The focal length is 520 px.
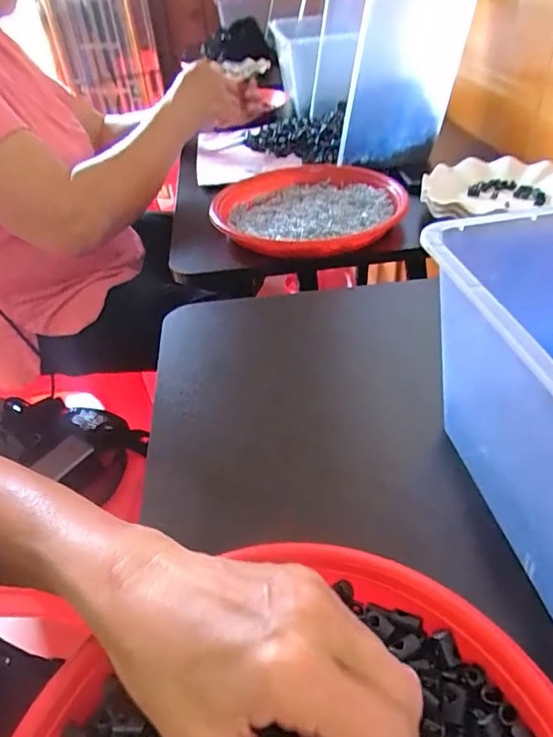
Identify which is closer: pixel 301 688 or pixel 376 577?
pixel 301 688

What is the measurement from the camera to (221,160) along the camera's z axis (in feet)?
2.92

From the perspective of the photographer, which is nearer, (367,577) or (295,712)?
(295,712)

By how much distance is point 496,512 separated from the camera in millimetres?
311

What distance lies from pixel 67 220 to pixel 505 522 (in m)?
0.55

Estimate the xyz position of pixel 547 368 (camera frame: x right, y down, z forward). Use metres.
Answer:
(0.107, 0.000, 0.206)

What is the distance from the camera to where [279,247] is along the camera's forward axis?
582 millimetres

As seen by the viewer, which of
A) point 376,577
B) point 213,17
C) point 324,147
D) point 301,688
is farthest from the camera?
point 213,17

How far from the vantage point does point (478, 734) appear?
0.22 metres

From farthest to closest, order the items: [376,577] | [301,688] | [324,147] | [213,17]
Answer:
[213,17] > [324,147] > [376,577] > [301,688]

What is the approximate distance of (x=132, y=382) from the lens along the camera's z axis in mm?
1103

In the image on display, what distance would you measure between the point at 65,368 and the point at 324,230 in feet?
1.84

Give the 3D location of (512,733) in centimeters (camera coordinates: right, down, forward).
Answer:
(10.0, 15.4, 21.9)

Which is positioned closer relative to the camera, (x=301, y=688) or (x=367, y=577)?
(x=301, y=688)

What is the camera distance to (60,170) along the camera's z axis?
639 mm

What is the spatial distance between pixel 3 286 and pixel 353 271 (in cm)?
54.1

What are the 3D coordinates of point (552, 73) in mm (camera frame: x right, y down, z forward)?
(415, -443, 783)

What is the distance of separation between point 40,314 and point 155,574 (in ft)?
2.32

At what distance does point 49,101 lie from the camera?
0.81m

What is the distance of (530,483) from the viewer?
265mm

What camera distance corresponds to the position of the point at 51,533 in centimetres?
24.5

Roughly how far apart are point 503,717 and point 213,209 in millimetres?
569

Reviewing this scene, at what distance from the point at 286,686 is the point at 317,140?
0.84 m
